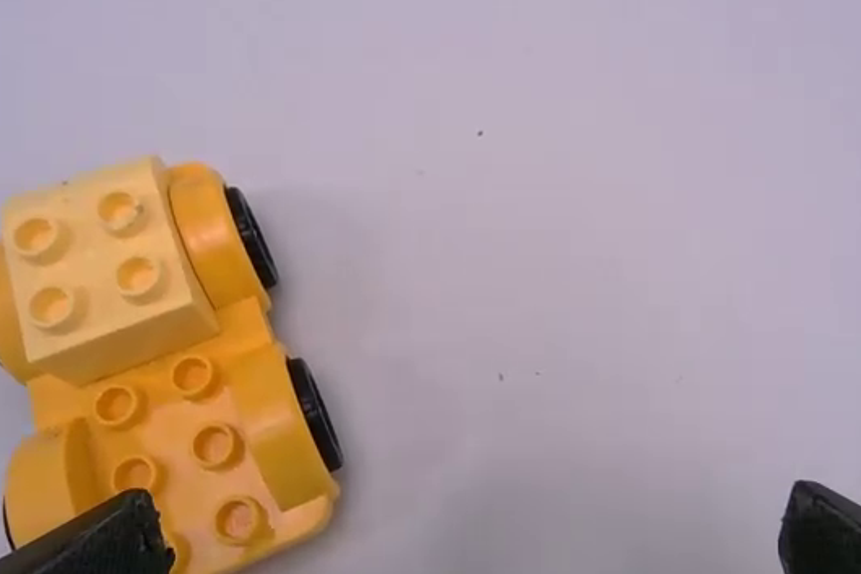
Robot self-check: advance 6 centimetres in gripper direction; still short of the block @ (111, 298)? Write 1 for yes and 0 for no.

0

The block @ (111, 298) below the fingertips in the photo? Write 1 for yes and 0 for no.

0

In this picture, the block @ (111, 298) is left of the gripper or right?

left

